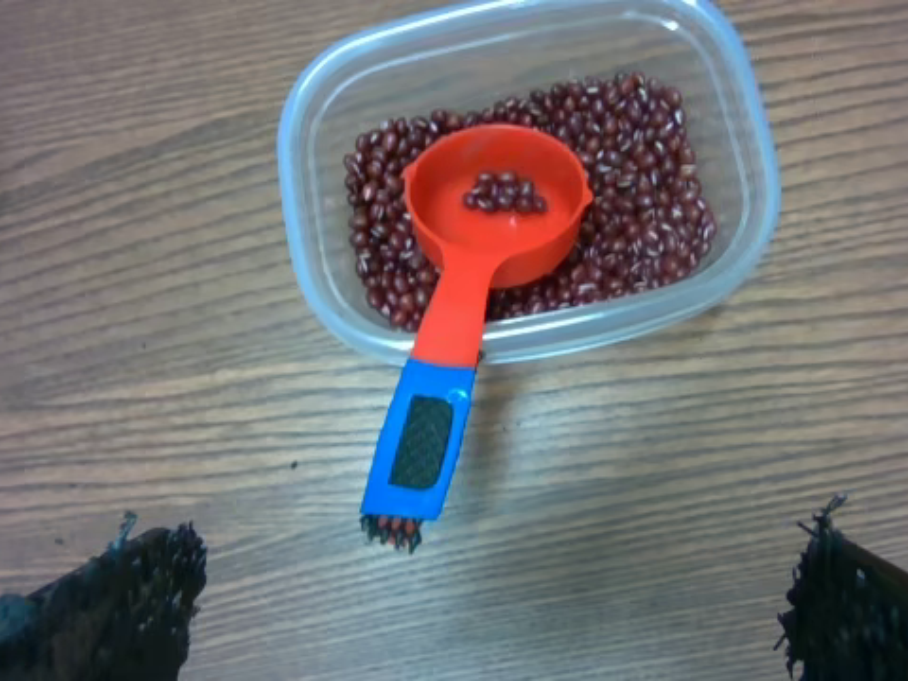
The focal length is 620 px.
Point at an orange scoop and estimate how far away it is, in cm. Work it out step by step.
Pixel: (502, 265)
Endpoints: (422, 248), (573, 240)
Apparent size = sqrt((573 - 422)^2 + (248 - 240)^2) = 151 px
Real size: about 5.2 cm
Distance from the camera = focal length * real size / apparent size = 620 * 5.2 / 151 = 21.4 cm
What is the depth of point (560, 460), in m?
0.255
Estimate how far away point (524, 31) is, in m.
0.212
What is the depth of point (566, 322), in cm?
19.1
